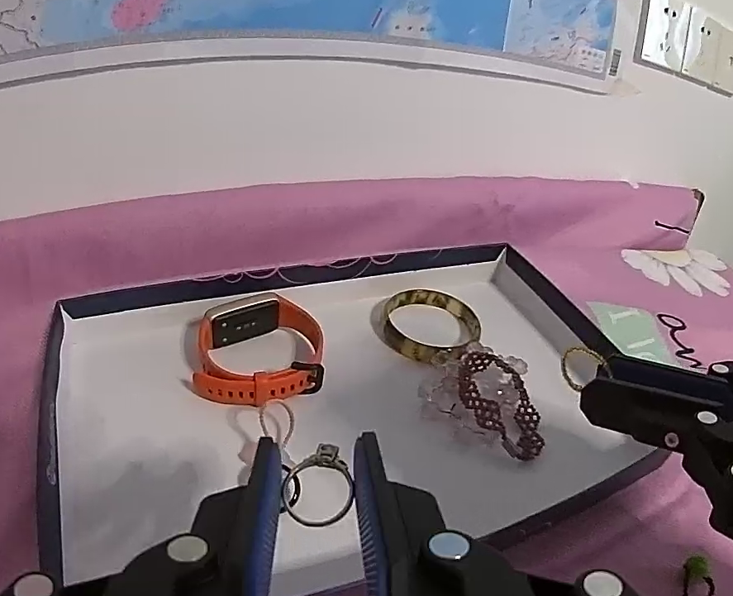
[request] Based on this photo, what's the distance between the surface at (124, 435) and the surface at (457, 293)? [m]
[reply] Around 0.228 meters, point to point.
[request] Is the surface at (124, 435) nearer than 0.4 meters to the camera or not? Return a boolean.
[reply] true
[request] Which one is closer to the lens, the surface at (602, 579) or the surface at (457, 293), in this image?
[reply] The surface at (602, 579), I think.
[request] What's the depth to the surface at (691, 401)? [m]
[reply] 0.139 meters or so.
